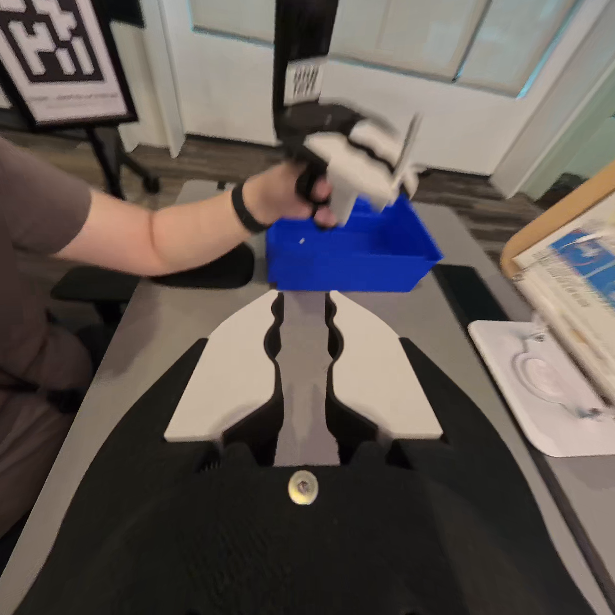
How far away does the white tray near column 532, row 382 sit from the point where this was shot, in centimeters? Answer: 41.3 centimeters
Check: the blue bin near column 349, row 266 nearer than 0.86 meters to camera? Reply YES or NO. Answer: YES
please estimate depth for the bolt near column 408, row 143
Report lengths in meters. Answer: 0.159 meters
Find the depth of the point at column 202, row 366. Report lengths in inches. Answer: 3.3 inches
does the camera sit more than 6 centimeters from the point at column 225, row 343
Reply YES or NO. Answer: YES
